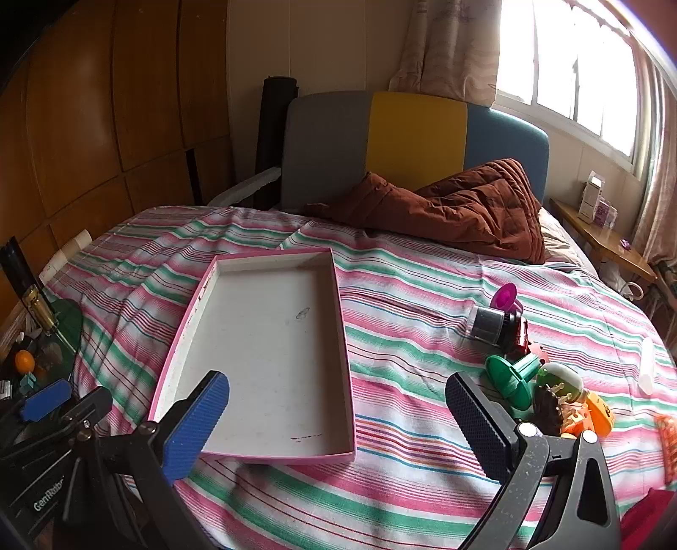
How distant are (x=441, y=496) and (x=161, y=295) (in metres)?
0.460

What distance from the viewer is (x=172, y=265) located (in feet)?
1.380

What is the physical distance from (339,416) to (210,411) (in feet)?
0.504

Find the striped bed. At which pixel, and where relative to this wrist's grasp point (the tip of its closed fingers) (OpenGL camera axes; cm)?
[423, 304], offset (11.7, 2.5, -21.3)

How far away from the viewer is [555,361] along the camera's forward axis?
0.262 meters

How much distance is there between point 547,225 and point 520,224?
9.15 inches

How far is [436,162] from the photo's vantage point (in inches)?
32.79

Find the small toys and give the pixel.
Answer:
(550, 380)

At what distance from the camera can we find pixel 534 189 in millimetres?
743

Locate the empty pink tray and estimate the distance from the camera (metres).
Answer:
(271, 339), 0.292 metres

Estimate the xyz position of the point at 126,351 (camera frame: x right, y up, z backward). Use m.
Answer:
(-0.290, -0.077, -0.268)

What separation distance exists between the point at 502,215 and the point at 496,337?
35.8 centimetres

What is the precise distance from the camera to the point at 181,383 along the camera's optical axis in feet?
0.782

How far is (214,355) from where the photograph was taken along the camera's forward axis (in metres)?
0.271

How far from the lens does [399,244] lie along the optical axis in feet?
1.526

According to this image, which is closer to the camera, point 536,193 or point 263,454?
point 263,454

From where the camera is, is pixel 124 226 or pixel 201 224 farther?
pixel 124 226

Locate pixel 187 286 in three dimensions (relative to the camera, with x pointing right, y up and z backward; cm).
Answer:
(-24.5, 1.7, -37.9)

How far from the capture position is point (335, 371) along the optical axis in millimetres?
257

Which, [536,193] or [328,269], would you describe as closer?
[328,269]
